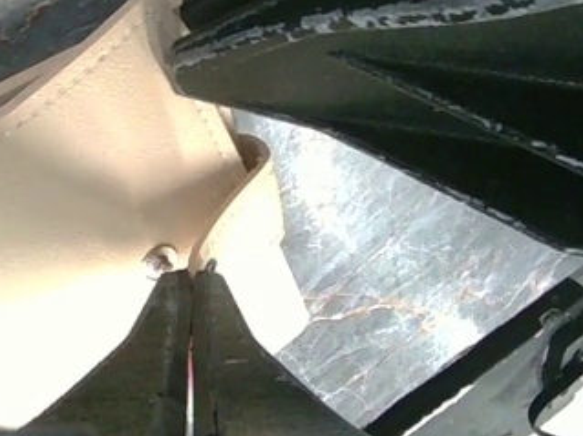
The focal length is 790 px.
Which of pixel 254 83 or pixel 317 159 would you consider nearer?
pixel 254 83

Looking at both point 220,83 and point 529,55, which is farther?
point 220,83

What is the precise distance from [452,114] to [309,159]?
8.7 cm

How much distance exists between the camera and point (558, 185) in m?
0.13

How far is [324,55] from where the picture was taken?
4.79 inches

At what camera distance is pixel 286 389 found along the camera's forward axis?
0.302 ft

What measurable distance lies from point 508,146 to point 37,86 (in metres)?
0.08

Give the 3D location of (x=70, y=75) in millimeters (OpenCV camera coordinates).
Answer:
(-37, -24, 127)

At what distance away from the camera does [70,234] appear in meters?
0.14

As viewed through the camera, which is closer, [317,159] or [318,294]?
[317,159]

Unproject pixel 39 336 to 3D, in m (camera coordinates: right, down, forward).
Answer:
(-0.051, 0.024, 0.155)

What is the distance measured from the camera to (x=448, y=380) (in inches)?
14.28

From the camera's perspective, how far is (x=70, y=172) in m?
0.14

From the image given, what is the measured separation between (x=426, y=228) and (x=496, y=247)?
0.172 feet

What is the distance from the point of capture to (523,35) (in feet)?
0.36

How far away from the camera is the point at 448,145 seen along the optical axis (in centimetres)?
13.8

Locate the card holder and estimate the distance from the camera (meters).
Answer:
[28, 228], 0.138 meters
